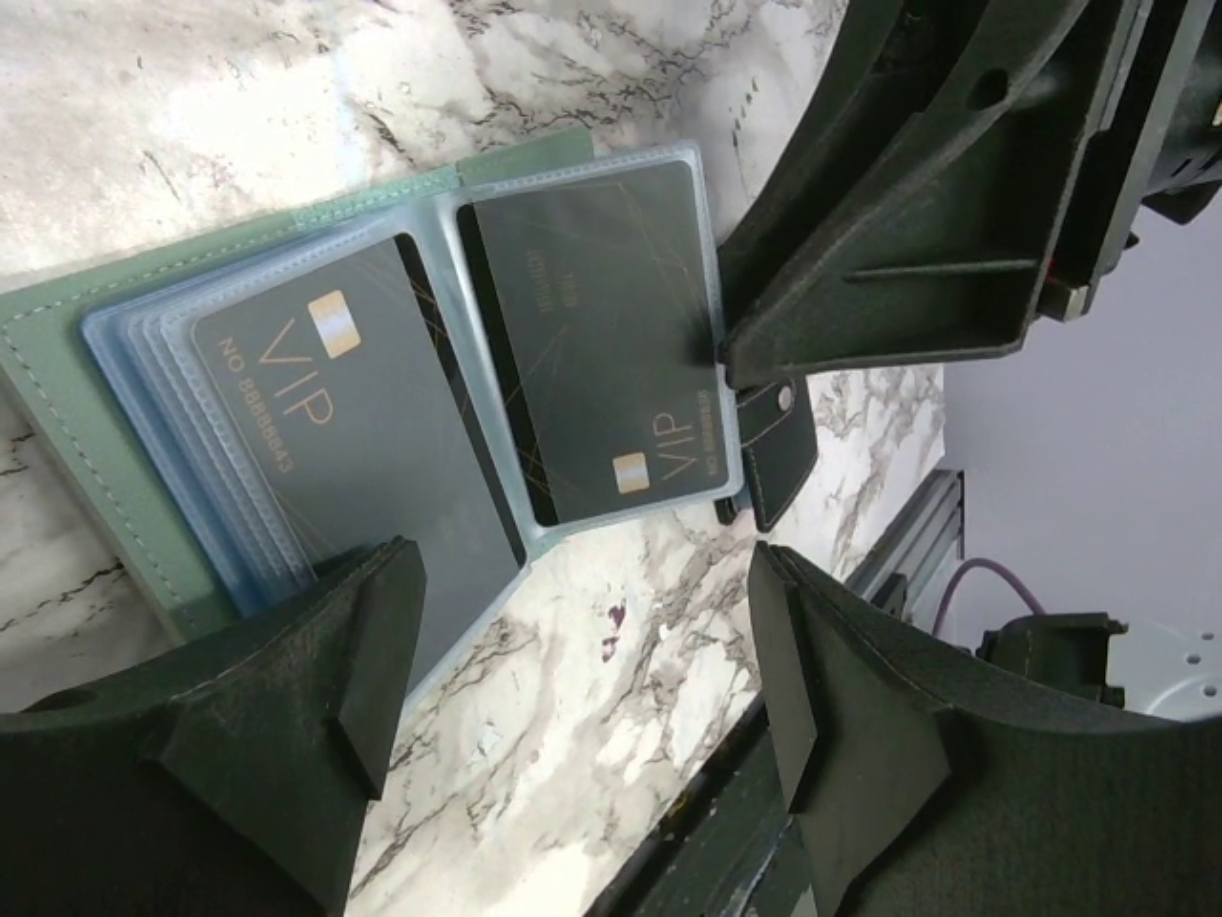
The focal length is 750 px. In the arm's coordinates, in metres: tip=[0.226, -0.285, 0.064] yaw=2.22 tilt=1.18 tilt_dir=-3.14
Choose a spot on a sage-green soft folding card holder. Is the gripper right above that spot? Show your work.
Sage-green soft folding card holder: pixel (52, 373)
Going straight down, the gripper lands at: (457, 547)
Gap right in the image ≈ -0.075 m
Gap up in the image ≈ 0.034 m
Image right, in the arm's axes = (cos(yaw), sin(yaw)) = (cos(2.22), sin(2.22)) = (-0.605, 0.797)
Image up, in the arm's axes = (-sin(yaw), cos(yaw)) = (-0.797, -0.605)
Move = gap right × image right + gap up × image up = -0.075 × (-0.605, 0.797) + 0.034 × (-0.797, -0.605) = (0.018, -0.080) m
Goal = tip + move = (0.226, -0.285) + (0.018, -0.080) = (0.244, -0.365) m
Length of the move = √(0.018² + (-0.080)²) = 0.082 m
Lined up (within 0.02 m)? 0.082 ≥ 0.02, so no
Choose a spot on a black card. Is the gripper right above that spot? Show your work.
Black card: pixel (587, 266)
Going straight down, the gripper lands at: (457, 547)
Gap right in the image ≈ 0.023 m
Gap up in the image ≈ 0.064 m
Image right, in the arm's axes = (cos(yaw), sin(yaw)) = (cos(2.22), sin(2.22)) = (-0.605, 0.797)
Image up, in the arm's axes = (-sin(yaw), cos(yaw)) = (-0.797, -0.605)
Move = gap right × image right + gap up × image up = 0.023 × (-0.605, 0.797) + 0.064 × (-0.797, -0.605) = (-0.065, -0.020) m
Goal = tip + move = (0.226, -0.285) + (-0.065, -0.020) = (0.161, -0.305) m
Length of the move = √((-0.065)² + (-0.020)²) = 0.068 m
Lined up (within 0.02 m)? 0.068 ≥ 0.02, so no
